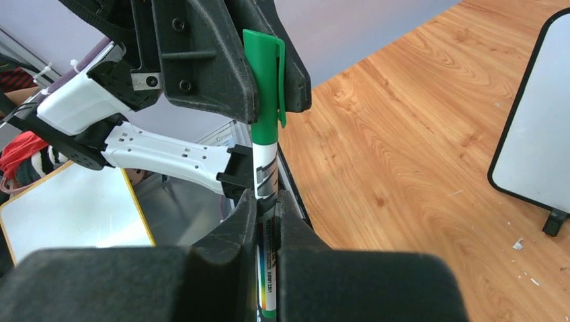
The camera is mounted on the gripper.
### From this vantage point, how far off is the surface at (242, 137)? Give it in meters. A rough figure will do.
0.69 meters

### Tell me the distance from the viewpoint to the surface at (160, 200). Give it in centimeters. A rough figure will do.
70 centimeters

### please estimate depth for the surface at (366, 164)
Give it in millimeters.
504 millimeters

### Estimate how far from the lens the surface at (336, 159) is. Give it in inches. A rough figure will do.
21 inches

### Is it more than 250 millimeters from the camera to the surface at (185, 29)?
no

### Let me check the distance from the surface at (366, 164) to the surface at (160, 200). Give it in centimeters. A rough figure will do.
50 centimeters

